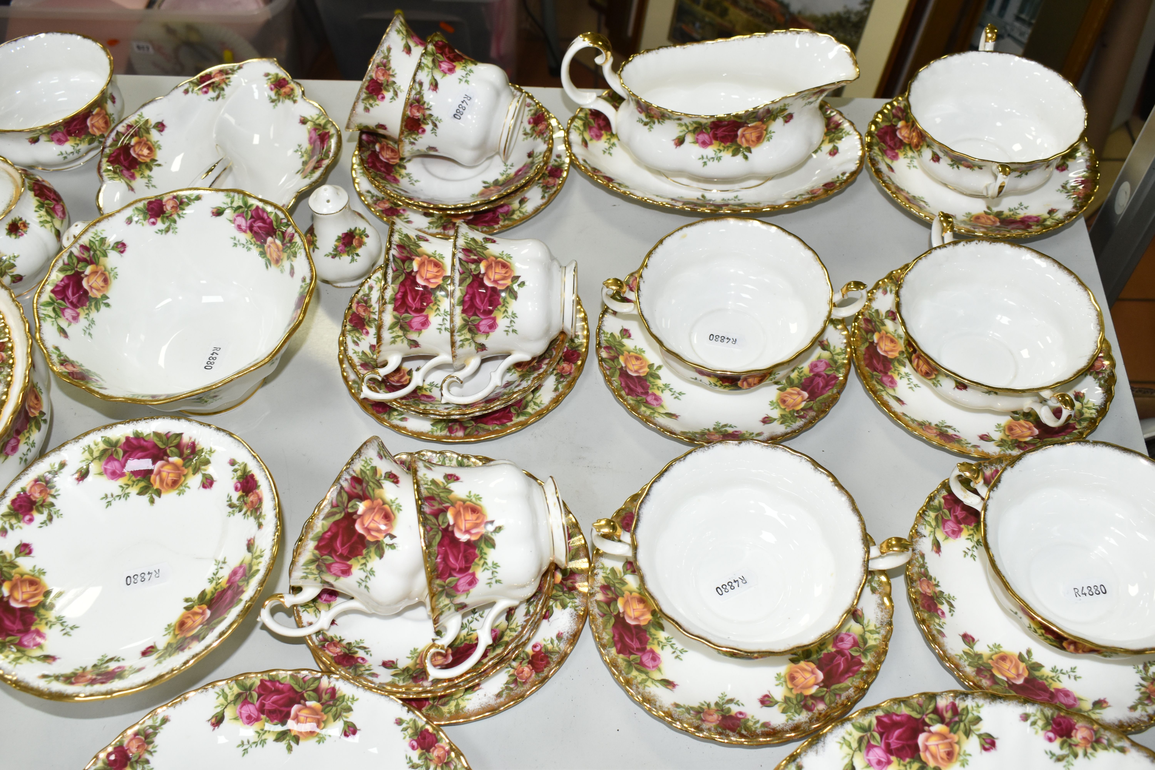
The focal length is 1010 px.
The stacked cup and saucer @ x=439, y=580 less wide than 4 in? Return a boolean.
False

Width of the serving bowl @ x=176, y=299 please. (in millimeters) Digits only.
176

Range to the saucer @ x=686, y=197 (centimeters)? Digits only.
69

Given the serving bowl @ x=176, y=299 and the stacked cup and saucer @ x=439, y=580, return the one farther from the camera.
serving bowl

